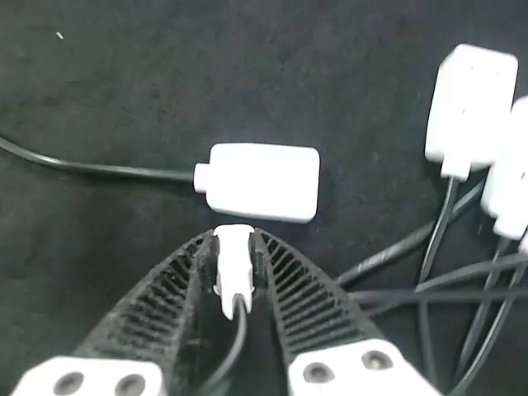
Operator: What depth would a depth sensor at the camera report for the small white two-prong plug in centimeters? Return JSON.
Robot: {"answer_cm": 12.4}
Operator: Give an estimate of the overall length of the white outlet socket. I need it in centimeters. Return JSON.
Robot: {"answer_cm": 5.7}
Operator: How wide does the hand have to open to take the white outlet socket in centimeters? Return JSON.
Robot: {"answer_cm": 3.4}
